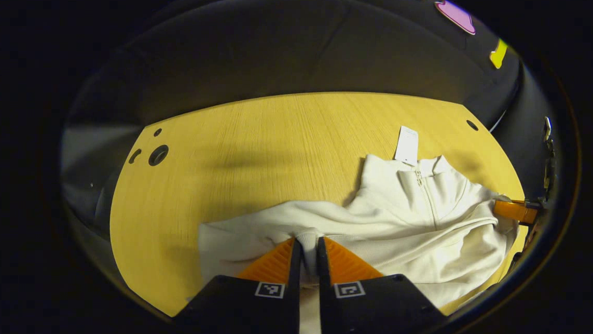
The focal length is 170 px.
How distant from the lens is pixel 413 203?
0.537 ft

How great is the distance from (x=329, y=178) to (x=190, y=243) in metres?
0.210

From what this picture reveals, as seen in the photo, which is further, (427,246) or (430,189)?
(430,189)

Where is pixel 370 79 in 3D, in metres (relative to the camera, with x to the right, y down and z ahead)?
(0.156, -0.217, 0.287)

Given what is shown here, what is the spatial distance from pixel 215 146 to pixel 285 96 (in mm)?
193

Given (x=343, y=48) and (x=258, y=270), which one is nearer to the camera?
(x=258, y=270)

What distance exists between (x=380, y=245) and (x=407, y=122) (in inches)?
10.48

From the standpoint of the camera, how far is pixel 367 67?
0.253 meters

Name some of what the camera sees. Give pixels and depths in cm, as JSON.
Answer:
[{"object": "yellow wooden table", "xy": [246, 147], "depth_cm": 25.0}, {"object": "cream zip-neck garment", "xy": [417, 220], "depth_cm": 15.3}]

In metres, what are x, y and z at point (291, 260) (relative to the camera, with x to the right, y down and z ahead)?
(-0.004, 0.067, 0.091)

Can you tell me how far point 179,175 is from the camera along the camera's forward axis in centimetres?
22.9

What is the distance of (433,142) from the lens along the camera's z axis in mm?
228

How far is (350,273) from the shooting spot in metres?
0.072

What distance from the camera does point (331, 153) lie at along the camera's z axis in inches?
9.07

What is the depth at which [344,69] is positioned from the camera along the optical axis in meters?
0.266

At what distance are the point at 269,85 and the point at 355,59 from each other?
0.179m

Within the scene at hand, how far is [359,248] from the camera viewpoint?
0.133 m

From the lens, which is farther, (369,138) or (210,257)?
(369,138)
